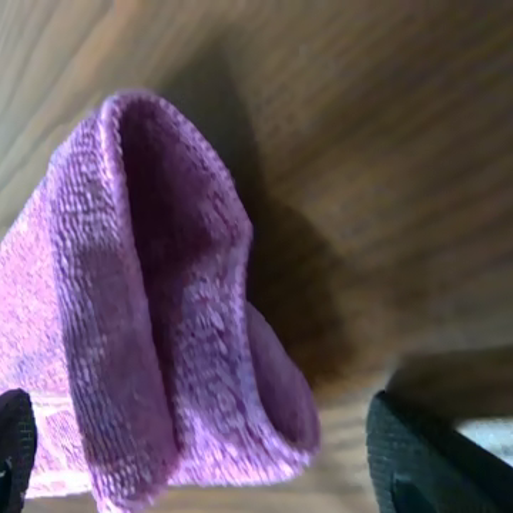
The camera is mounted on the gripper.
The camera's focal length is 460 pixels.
Ignoring sideways offset, the cloth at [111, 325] is ahead of the fingertips along the gripper's pointing direction by 9 mm.
Centering the claw on the cloth means moving it 18 mm to the left and 18 mm up.
